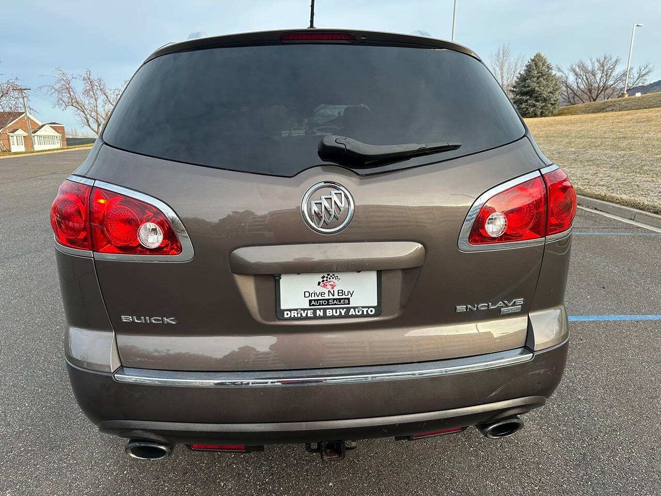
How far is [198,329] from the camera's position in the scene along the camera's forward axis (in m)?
1.55

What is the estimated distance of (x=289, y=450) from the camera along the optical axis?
2215 mm

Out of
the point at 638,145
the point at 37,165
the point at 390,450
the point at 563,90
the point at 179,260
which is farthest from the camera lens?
the point at 563,90

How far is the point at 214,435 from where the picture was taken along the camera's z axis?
1558 mm

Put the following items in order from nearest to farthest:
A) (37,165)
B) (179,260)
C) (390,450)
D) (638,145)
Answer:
(179,260)
(390,450)
(638,145)
(37,165)

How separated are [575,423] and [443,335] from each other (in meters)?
1.34

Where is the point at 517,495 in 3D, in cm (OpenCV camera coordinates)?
(79, 104, 194)

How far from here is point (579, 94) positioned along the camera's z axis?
6581 centimetres

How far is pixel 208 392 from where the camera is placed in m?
1.51

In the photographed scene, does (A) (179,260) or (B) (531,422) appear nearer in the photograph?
(A) (179,260)

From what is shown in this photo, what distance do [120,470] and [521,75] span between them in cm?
4985

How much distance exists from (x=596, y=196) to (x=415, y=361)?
29.0 ft

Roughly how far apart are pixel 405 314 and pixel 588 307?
304cm

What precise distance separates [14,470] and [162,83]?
1.86 meters

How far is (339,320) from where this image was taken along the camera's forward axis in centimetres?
156

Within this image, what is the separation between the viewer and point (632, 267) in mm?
4902

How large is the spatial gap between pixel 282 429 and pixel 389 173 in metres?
0.93

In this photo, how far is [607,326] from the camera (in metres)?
3.53

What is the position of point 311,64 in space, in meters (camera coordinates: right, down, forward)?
(-0.07, -0.68, 1.70)

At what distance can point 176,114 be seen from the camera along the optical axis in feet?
5.43

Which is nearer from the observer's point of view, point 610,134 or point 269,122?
point 269,122

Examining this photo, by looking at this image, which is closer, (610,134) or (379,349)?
(379,349)

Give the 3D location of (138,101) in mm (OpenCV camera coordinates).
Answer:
(-743, -567, 1770)
